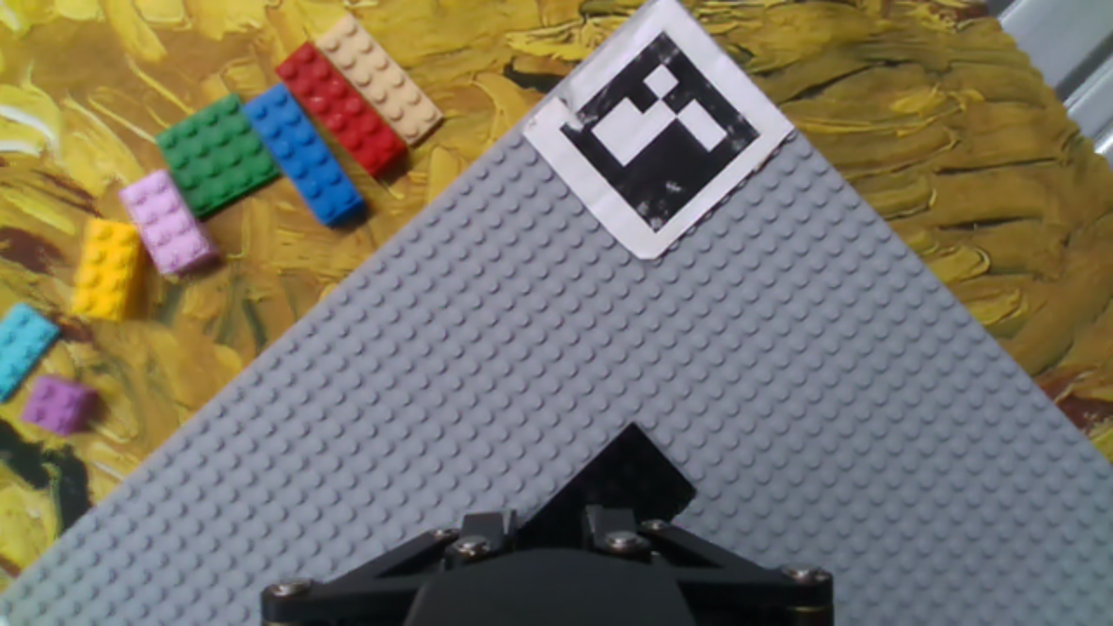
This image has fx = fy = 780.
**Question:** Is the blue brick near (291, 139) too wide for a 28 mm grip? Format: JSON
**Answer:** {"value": false}

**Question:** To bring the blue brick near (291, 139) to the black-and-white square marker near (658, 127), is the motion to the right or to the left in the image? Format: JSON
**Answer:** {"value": "right"}

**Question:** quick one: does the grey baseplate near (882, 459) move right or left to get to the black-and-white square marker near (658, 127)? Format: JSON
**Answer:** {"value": "left"}

